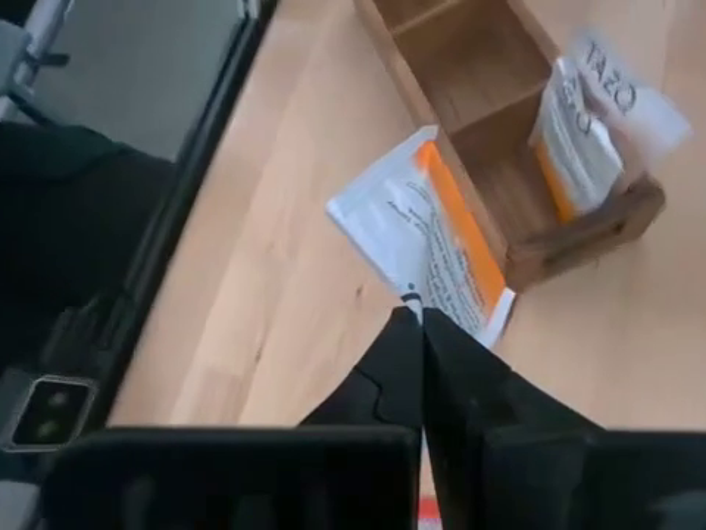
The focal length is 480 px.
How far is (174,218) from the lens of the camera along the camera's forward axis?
1.129 ft

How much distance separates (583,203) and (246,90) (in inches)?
10.28

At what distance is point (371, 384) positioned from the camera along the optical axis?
0.071 meters

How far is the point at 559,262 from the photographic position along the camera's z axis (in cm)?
23.2

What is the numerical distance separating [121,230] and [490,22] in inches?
11.32

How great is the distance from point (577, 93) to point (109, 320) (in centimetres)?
31.4

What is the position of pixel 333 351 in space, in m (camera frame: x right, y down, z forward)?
(-0.012, 0.051, 0.283)

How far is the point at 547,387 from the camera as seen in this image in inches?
9.50

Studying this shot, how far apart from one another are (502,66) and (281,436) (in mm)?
305

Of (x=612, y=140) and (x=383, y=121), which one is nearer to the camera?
(x=612, y=140)

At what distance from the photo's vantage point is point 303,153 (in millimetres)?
330

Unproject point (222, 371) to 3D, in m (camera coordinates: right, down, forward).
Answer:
(-0.081, 0.067, 0.303)

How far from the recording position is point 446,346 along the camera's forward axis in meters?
0.086

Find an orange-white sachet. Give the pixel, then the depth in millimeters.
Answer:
(431,236), 128 millimeters

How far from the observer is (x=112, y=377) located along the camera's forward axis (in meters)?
0.320

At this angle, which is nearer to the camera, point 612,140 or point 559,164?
point 612,140

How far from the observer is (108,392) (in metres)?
0.319

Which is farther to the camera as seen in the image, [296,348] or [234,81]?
[234,81]
